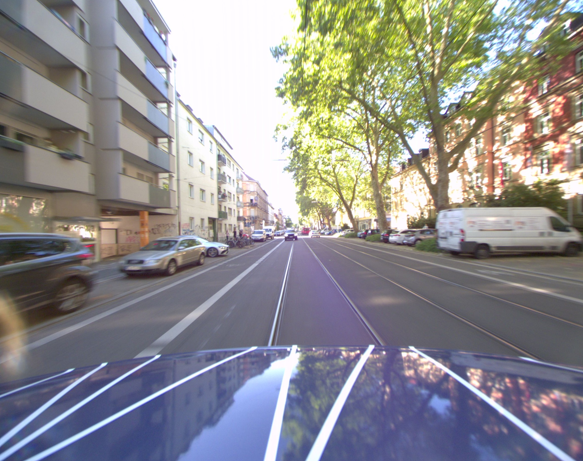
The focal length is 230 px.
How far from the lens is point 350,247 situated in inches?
764

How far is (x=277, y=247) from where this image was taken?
22.0 meters

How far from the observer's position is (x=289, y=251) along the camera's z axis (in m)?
17.5

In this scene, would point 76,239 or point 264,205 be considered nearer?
point 76,239

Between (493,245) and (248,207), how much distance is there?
56074 millimetres

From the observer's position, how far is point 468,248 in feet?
34.1

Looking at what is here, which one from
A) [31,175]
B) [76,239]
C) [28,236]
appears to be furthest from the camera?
[76,239]

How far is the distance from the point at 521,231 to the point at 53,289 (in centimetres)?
1633

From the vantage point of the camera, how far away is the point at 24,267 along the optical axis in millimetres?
4309

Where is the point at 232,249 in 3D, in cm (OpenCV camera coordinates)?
(-555, 180, 2158)

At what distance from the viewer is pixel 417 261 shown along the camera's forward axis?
36.0ft

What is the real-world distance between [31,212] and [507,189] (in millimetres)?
32062

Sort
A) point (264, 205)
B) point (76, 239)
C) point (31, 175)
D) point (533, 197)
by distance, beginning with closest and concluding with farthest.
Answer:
1. point (31, 175)
2. point (76, 239)
3. point (533, 197)
4. point (264, 205)

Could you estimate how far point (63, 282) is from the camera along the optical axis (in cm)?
471

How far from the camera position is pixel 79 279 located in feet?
16.5

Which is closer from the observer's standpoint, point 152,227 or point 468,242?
point 468,242

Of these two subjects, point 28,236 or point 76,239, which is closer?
point 28,236

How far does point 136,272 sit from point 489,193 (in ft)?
91.1

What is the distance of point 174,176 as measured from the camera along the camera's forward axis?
21112 mm

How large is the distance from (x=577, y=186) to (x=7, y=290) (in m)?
29.0

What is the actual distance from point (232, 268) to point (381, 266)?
676cm

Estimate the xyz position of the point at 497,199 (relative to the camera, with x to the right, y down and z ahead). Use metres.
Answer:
(18.17, -2.69, 19.83)

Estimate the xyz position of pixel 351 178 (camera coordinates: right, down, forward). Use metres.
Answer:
(12.98, -11.28, 49.34)
